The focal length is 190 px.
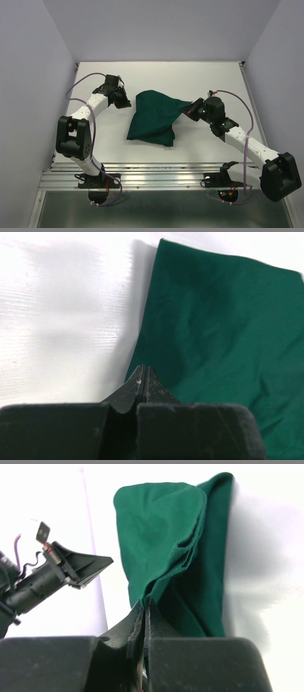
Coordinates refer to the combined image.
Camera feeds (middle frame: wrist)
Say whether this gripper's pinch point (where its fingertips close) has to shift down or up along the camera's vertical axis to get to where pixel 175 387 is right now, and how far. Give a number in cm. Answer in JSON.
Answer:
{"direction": "down", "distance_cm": 3.4}

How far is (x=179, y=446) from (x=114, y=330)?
195 millimetres

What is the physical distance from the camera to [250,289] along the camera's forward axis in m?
0.236

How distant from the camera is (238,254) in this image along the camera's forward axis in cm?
24.8

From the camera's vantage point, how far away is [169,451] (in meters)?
0.028

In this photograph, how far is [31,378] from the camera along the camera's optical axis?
193mm

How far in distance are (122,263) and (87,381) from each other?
0.139 metres

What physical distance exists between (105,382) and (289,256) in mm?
341

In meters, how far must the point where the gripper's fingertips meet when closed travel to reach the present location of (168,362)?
0.082

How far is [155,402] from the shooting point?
77 mm

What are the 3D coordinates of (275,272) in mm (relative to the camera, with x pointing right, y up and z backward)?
(165, 103, -248)

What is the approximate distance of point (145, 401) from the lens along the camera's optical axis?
0.079 metres

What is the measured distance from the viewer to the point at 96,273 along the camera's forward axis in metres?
0.182

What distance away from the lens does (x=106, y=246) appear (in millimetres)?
176

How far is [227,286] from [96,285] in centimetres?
15.1

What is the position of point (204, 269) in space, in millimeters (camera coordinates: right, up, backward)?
(58, 90, -210)

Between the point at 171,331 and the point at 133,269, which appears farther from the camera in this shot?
the point at 171,331

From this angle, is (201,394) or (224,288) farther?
(201,394)

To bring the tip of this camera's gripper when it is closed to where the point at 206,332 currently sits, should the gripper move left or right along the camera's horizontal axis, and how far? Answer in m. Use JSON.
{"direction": "right", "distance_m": 0.072}

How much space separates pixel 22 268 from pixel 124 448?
0.561ft

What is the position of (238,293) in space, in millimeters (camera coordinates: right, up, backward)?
(106, 69, -230)

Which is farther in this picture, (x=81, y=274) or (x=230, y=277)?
(x=230, y=277)

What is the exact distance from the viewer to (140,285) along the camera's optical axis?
0.207 meters

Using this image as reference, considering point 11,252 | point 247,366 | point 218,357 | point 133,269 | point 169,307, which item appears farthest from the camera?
point 247,366

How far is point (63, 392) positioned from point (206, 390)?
180 mm

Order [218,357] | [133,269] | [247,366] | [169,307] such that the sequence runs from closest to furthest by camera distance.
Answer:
[133,269]
[169,307]
[218,357]
[247,366]

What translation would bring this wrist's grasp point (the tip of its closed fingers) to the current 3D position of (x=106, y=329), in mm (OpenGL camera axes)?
(-47, 38, -59)
